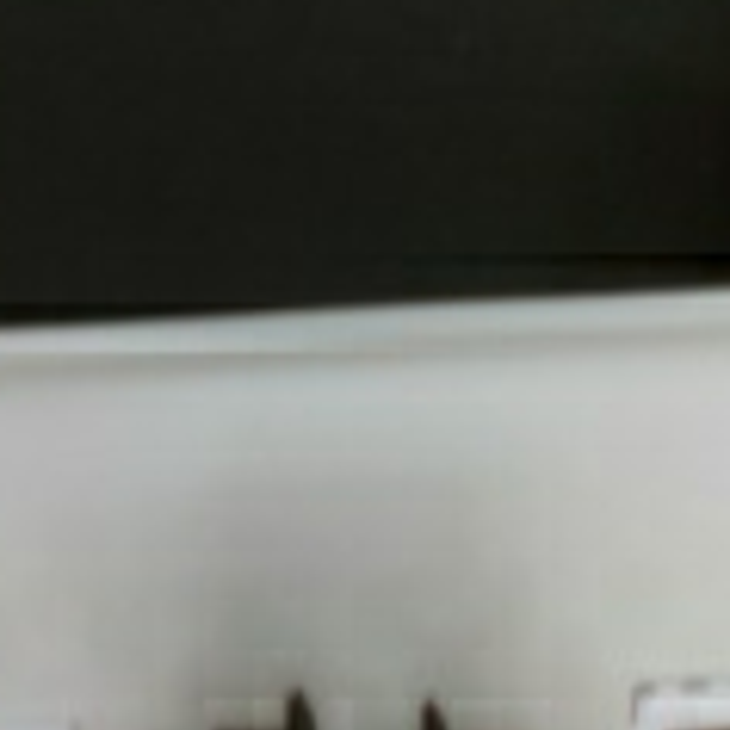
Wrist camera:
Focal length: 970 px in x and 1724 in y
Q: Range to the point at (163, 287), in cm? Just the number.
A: 15.5
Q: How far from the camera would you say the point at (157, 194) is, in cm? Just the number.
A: 15.2
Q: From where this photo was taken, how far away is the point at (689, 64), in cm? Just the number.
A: 15.3
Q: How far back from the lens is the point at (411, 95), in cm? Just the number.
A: 15.2
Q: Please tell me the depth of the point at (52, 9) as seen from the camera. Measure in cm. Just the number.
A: 14.7
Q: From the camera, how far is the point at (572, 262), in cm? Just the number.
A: 15.8
